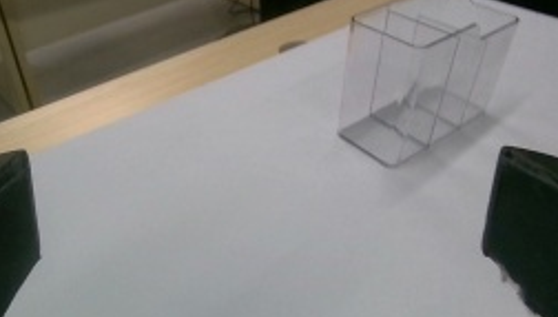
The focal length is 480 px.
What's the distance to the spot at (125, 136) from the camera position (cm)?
38.7 centimeters

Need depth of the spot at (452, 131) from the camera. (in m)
0.410 meters

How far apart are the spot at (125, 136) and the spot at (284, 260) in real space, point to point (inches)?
6.9 inches

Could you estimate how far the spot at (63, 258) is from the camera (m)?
0.289 meters

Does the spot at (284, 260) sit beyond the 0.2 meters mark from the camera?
yes

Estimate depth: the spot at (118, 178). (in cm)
34.7 centimeters

